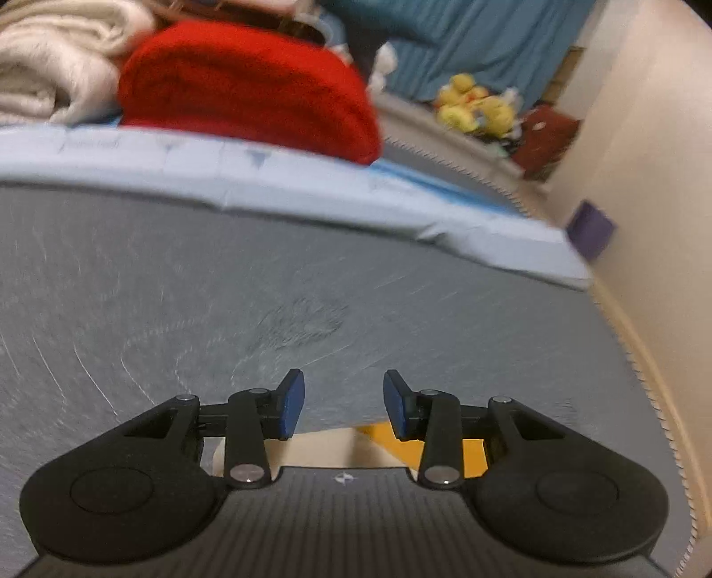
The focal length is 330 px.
* **depth to the spot at (240, 163):** 53.3 cm
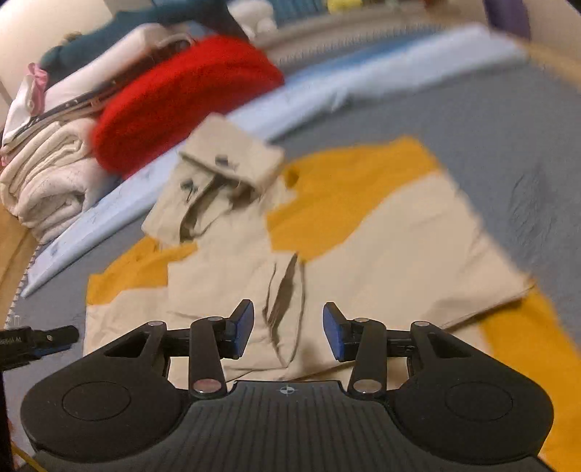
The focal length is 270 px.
* **depth to the spot at (106, 61):** 53.8 cm
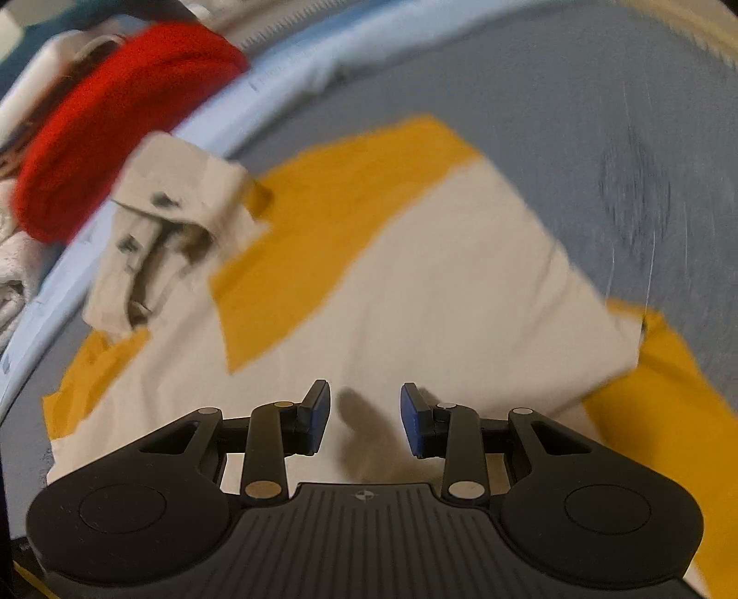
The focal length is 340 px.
* **depth to the spot at (423, 54):** 40.3 cm
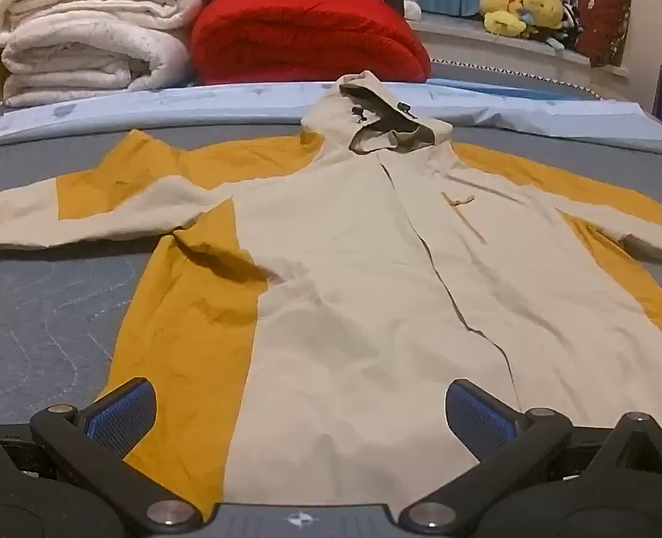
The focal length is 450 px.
* **depth to the spot at (417, 131):** 72.6 cm
